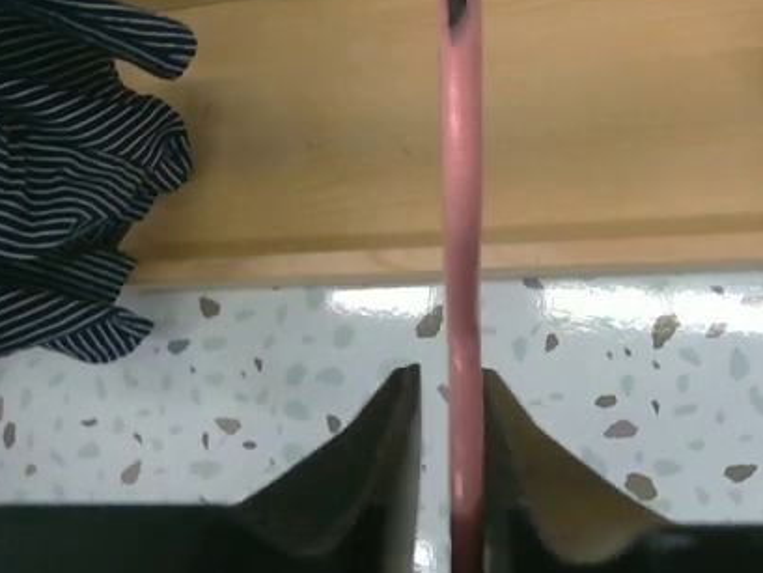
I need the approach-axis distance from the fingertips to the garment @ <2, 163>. I'd say 0.202 m.
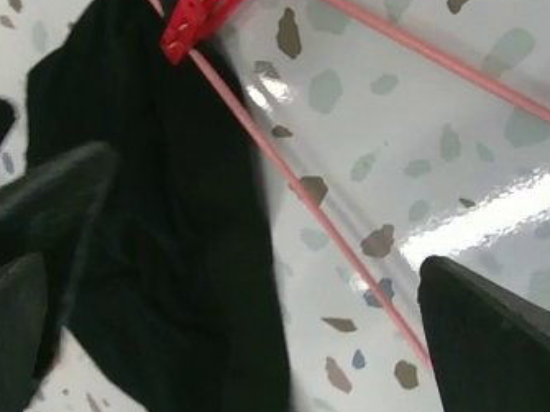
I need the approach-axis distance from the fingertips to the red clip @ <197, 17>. I'd say 0.138 m.
